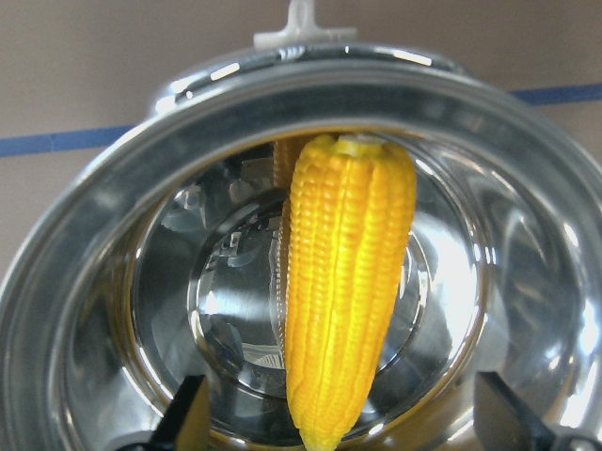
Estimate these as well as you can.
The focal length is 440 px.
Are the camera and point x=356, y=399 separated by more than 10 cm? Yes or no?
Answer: Yes
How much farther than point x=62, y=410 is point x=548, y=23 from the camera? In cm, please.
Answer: 9.9
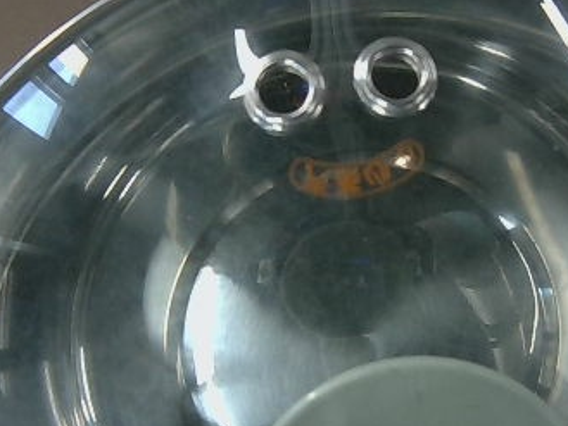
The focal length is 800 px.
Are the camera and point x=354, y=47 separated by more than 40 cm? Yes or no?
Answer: No
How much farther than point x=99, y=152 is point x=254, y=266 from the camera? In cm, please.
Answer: 6.9
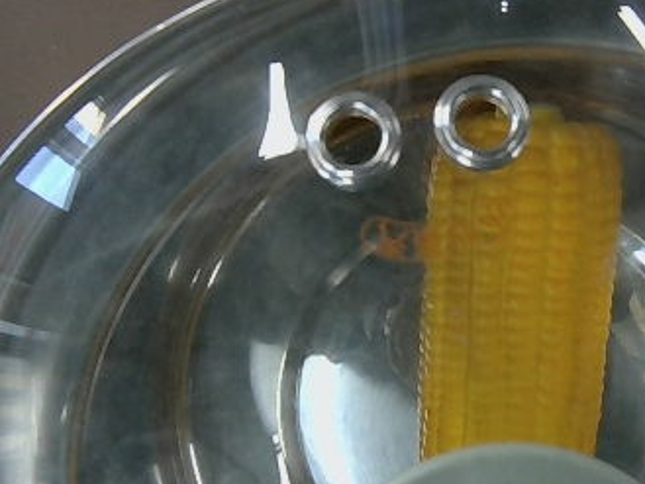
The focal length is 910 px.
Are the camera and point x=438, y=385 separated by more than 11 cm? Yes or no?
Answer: Yes
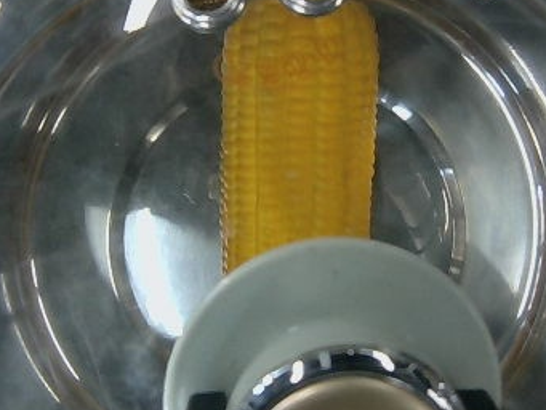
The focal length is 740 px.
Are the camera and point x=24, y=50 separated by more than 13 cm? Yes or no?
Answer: Yes
